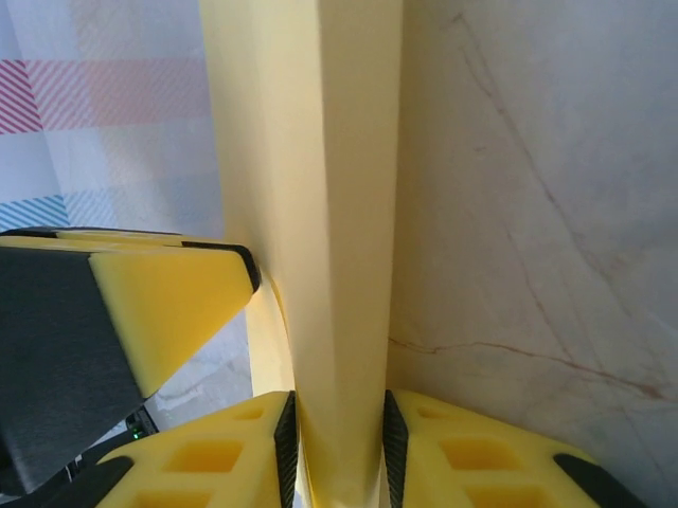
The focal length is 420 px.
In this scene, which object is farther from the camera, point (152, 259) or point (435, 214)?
point (152, 259)

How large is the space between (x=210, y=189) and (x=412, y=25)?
10.1 centimetres

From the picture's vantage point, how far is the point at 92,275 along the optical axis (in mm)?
92

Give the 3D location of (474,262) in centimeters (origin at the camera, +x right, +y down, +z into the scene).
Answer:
(2.4, 0.1, 7.0)

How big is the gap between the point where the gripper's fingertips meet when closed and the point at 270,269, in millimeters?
47

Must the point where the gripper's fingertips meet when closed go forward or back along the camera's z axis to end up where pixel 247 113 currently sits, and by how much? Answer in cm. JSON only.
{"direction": "forward", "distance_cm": 1.8}

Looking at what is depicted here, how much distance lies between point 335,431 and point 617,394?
0.048 m

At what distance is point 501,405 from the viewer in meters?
0.074

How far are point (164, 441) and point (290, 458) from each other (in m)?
0.028

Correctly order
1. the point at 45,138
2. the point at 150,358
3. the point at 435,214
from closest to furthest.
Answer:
1. the point at 435,214
2. the point at 150,358
3. the point at 45,138

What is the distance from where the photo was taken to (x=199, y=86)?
13.4 cm

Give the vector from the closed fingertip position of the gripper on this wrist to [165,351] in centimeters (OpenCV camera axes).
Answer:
(-4.2, -1.2, 0.7)

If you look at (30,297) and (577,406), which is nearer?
(577,406)

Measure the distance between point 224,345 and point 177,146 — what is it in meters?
0.087

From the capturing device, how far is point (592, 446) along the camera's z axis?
6.2cm

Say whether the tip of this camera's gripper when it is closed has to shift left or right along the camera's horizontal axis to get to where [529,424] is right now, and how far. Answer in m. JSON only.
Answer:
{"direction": "right", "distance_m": 0.032}

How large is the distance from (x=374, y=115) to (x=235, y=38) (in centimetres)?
6.5

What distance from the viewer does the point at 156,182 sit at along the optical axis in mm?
200

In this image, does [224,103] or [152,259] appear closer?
[152,259]

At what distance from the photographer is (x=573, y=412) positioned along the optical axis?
0.063m

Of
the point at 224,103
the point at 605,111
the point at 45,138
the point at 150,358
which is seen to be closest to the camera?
the point at 605,111

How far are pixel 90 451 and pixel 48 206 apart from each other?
339 mm

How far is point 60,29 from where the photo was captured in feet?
0.902

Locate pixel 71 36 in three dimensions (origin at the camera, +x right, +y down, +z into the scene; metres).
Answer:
(-0.163, -0.136, 0.256)

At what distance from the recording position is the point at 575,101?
52 mm

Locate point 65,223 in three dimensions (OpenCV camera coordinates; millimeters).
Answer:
(-378, -45, 580)

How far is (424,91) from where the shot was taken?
0.226 feet
